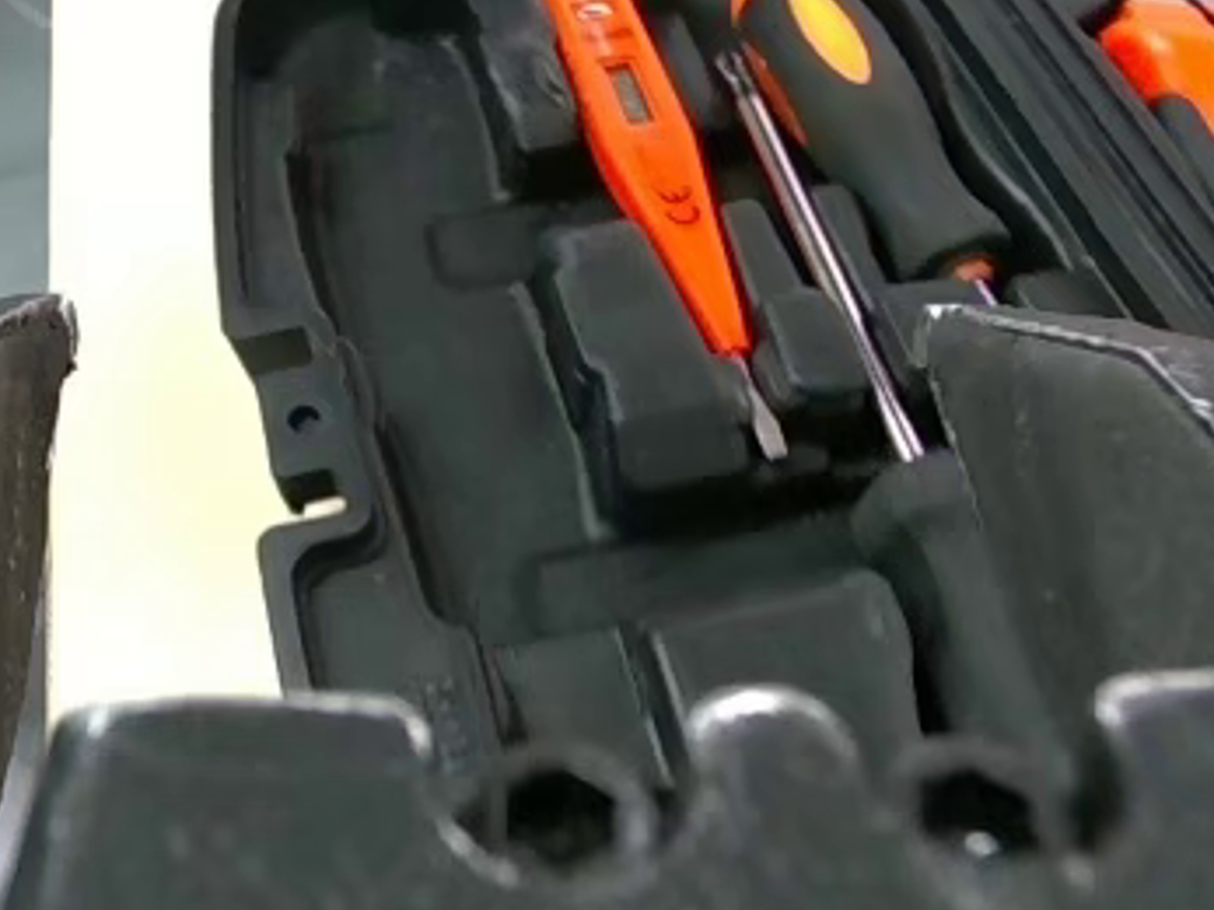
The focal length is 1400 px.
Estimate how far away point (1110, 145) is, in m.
0.236
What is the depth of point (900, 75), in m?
0.252
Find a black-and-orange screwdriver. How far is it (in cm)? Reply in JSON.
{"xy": [830, 71], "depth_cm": 25.5}
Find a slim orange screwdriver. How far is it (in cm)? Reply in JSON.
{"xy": [638, 131], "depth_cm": 25.2}
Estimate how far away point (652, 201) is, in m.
0.242
